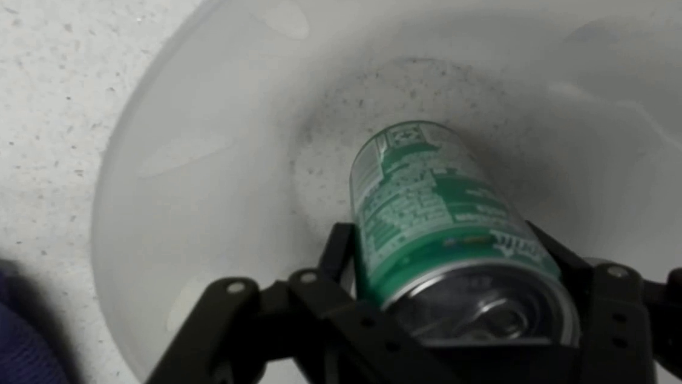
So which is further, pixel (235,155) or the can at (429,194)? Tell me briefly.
The farther one is pixel (235,155).

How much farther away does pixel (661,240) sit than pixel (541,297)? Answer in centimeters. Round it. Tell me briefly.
The gap is 11 cm.

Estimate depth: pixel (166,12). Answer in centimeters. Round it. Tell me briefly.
It's roughly 17 cm from the lens.

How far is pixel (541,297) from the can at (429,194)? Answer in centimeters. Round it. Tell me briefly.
I get 4 cm.

